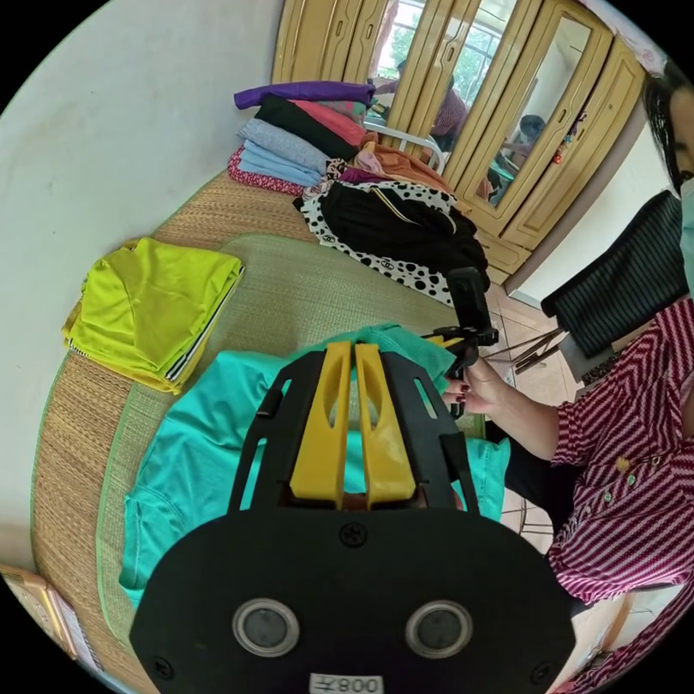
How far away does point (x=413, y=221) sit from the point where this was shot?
22.9 in
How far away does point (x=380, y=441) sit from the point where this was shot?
2.9 in
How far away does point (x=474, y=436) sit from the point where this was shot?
15.5 in
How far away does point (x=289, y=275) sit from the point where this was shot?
20.8 in
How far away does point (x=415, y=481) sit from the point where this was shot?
2.5 in
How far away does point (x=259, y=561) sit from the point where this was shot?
1.5 in
